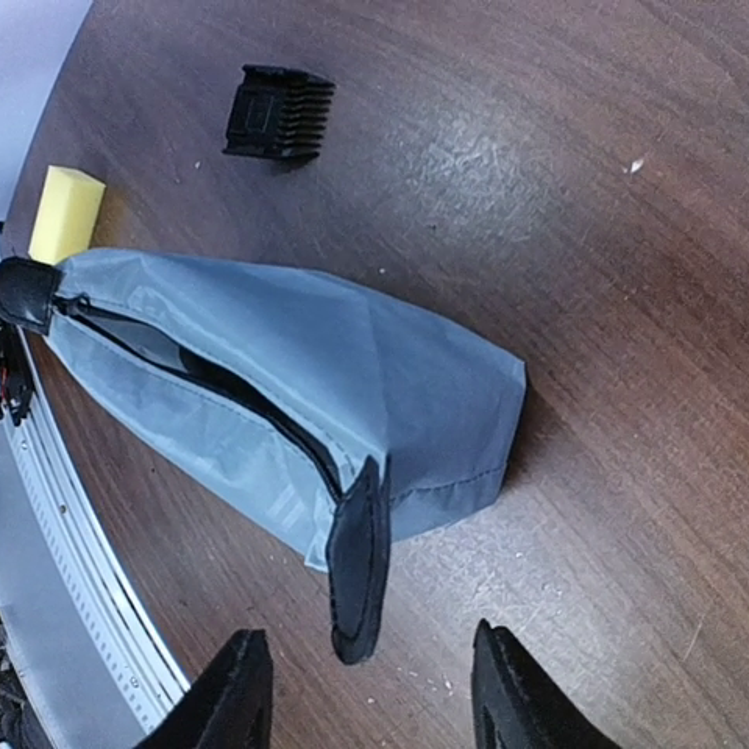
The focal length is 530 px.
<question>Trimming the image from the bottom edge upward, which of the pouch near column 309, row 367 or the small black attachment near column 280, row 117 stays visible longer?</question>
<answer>The small black attachment</answer>
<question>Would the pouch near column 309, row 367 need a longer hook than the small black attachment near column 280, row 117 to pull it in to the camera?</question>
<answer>No</answer>
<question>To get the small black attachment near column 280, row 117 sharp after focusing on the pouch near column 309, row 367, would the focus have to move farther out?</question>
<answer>Yes</answer>
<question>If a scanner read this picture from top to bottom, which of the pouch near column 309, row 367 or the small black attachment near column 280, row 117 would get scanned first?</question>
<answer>The small black attachment</answer>
